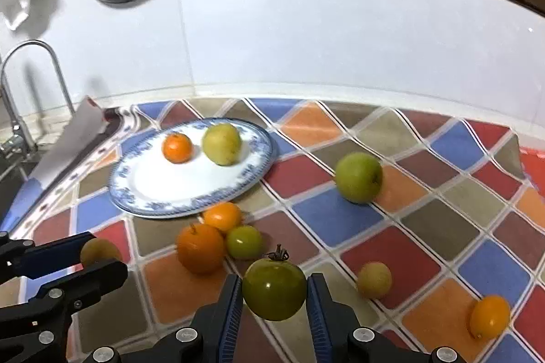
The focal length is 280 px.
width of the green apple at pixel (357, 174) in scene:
4.6 centimetres.
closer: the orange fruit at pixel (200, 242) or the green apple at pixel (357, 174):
The orange fruit.
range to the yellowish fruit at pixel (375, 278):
18.5 centimetres.
